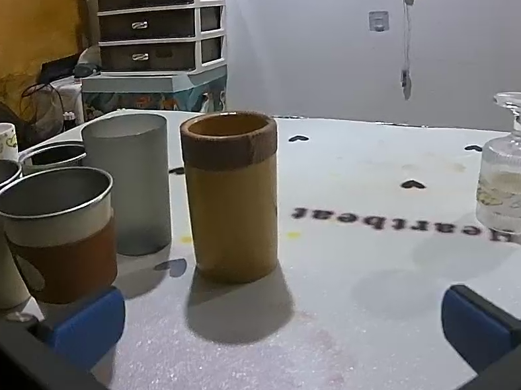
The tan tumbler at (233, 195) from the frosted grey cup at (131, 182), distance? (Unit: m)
0.104 m
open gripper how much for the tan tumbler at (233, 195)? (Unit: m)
0.068 m
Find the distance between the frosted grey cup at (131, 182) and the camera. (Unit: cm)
40.1 cm
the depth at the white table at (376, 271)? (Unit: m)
0.393 m
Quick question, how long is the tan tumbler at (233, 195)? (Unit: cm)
13.9 cm
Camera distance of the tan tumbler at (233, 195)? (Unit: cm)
35.5 cm
